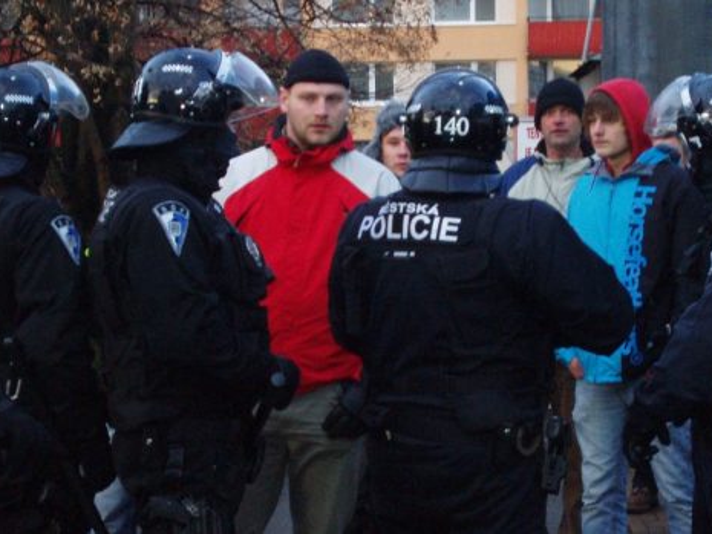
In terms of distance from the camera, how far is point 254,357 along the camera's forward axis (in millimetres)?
5006

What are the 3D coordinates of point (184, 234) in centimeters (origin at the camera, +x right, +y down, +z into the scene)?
(-53, -10, 492)

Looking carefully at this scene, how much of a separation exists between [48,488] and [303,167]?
1568 mm

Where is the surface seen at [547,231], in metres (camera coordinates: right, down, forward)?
(0.56, -0.10, 4.72)

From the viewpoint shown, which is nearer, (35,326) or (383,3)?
(35,326)

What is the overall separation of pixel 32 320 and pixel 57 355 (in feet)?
0.47

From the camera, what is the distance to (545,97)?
7.36m

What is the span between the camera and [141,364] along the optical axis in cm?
501

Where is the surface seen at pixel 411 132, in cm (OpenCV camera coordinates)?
(17, -43, 505)

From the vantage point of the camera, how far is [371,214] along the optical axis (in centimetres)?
500

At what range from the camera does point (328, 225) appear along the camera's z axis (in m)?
5.96

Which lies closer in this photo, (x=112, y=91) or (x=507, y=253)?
(x=507, y=253)

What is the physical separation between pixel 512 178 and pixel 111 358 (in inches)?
118

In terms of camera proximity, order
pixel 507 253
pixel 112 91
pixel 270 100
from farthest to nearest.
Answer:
pixel 112 91, pixel 270 100, pixel 507 253

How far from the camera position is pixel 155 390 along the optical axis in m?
4.99

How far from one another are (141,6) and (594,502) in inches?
648

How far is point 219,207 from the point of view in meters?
5.52

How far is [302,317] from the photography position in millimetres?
5888

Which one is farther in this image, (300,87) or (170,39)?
(170,39)

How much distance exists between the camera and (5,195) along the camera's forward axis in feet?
17.9

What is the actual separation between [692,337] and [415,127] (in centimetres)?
108

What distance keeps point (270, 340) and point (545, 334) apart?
42.0 inches

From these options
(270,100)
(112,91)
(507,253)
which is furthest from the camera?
(112,91)
